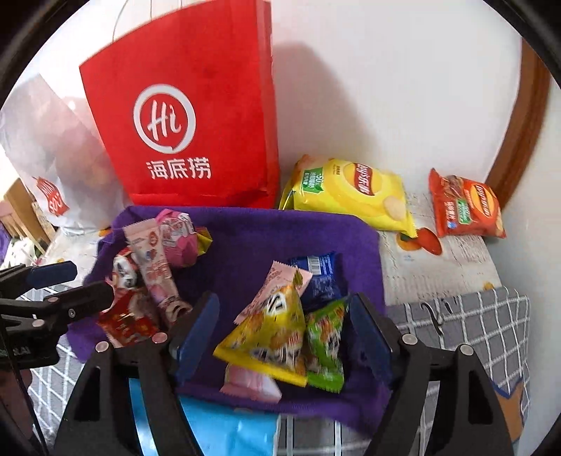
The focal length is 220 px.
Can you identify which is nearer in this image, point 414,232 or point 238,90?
point 238,90

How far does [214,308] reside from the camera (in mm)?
97

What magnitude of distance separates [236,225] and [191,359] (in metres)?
0.201

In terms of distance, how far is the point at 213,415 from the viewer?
101mm

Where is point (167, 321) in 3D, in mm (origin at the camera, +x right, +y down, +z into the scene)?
(-107, 75, 166)

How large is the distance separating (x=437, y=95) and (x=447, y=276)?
27.6 centimetres

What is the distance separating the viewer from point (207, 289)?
21.9 centimetres

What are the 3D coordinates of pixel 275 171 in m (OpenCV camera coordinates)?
(-0.012, -0.089, 0.274)

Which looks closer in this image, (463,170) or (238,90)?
(238,90)

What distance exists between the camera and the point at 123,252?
17.2cm

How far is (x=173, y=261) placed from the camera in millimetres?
179

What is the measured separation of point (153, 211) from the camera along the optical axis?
261mm

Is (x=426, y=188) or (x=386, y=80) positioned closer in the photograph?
(x=386, y=80)

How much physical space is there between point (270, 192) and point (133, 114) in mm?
193

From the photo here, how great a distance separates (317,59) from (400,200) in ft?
0.750

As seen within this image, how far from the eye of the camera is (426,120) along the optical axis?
0.836 ft

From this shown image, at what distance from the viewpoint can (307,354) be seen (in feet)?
0.463
